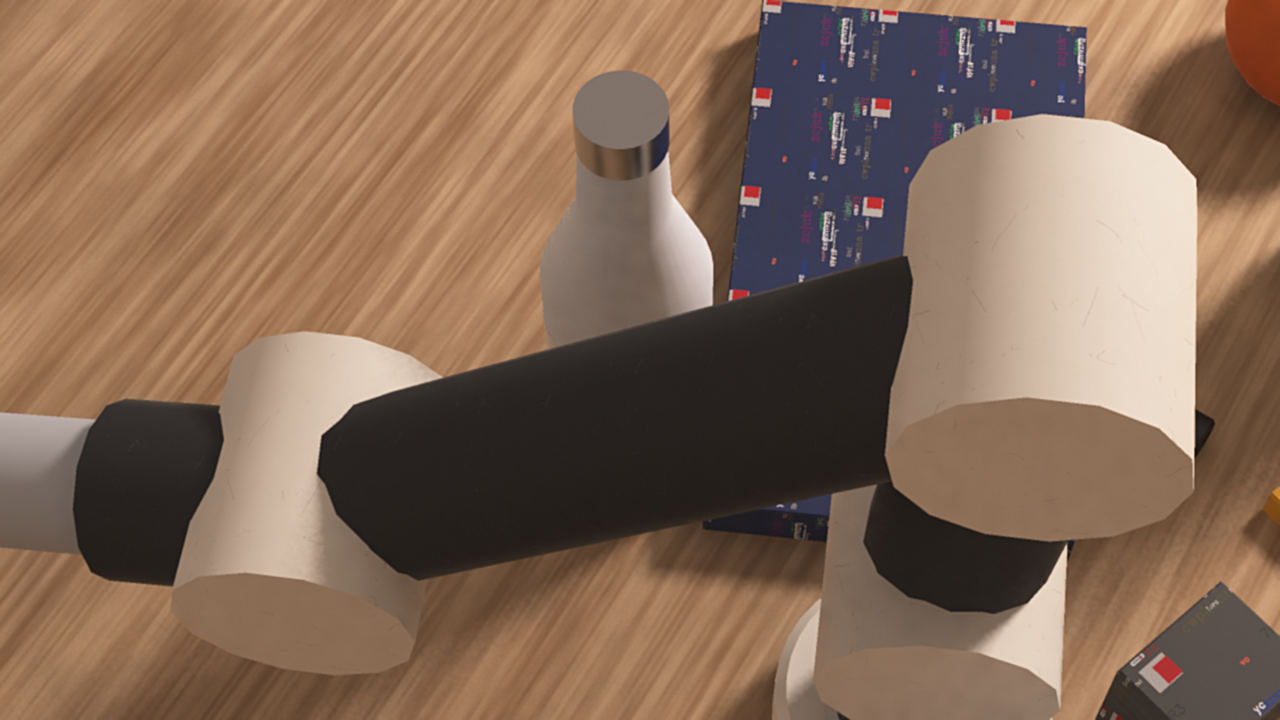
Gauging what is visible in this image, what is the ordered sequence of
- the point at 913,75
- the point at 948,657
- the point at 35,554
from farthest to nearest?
the point at 913,75 → the point at 35,554 → the point at 948,657

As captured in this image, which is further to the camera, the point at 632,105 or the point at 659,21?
the point at 659,21

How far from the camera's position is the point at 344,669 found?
0.702 meters

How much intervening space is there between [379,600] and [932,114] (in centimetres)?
38.7

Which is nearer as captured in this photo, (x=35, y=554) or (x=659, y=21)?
(x=35, y=554)

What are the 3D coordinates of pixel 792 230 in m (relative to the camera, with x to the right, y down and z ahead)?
(0.063, -0.053, 0.907)

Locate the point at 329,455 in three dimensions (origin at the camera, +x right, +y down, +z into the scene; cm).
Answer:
(-9.3, 2.9, 66.1)

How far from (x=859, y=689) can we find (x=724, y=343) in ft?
0.497

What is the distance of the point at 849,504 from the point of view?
697 mm

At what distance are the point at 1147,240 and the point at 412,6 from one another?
52.2 cm

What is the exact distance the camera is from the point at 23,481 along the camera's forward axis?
0.697 metres

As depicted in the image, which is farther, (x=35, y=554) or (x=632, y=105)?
(x=35, y=554)

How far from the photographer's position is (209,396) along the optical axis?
0.898 m

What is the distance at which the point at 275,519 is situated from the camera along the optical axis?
0.653 metres

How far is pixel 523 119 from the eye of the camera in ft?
3.165

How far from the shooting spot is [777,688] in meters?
0.798

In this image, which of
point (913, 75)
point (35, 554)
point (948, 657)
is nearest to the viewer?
point (948, 657)

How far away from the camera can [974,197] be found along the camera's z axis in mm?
555

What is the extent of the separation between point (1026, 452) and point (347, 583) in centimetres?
21.5

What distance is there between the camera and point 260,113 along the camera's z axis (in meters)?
0.968

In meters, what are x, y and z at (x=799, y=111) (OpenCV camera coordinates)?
(0.068, -0.105, 0.937)

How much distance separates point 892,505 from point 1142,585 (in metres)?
0.247

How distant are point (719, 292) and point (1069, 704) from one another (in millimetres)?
223
